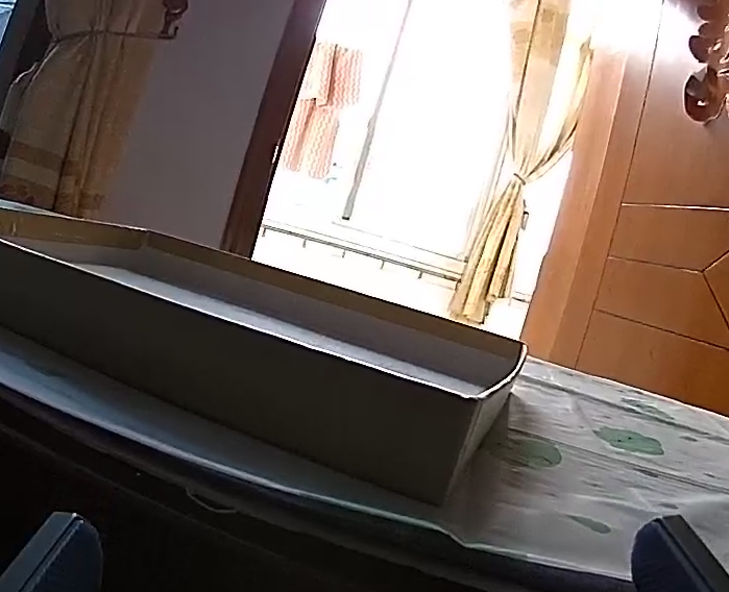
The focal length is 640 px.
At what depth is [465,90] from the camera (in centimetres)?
234.2

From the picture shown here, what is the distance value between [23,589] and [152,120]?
121.1 centimetres

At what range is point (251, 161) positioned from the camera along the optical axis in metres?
1.224

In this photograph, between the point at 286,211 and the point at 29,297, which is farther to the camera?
the point at 286,211

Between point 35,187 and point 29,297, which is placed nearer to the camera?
point 29,297

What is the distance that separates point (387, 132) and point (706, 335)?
62.99 inches

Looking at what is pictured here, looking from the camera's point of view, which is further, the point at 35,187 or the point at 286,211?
the point at 286,211

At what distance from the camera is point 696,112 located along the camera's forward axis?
3.761 feet

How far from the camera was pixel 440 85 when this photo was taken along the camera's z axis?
2338 mm

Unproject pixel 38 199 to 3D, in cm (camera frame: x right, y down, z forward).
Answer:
(-58.5, -18.0, 104.2)

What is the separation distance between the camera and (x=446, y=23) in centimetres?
227.3

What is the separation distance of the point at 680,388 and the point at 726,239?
11.11 inches

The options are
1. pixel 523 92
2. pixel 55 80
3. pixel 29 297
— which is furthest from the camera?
pixel 523 92

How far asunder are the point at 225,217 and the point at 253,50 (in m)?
0.338

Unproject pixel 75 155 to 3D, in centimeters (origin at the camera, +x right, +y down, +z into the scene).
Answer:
(-52.1, -25.9, 106.2)

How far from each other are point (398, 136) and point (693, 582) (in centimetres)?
239.4

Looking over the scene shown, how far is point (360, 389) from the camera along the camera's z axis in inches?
6.23

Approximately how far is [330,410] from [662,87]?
137.5 cm

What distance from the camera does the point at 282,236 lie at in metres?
2.585

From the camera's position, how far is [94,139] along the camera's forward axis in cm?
107.6

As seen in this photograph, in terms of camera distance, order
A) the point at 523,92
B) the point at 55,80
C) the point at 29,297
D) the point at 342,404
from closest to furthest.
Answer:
the point at 342,404 < the point at 29,297 < the point at 55,80 < the point at 523,92

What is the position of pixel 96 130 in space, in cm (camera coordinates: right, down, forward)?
(-48.8, -30.7, 107.6)

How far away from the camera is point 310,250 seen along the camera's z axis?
2597mm
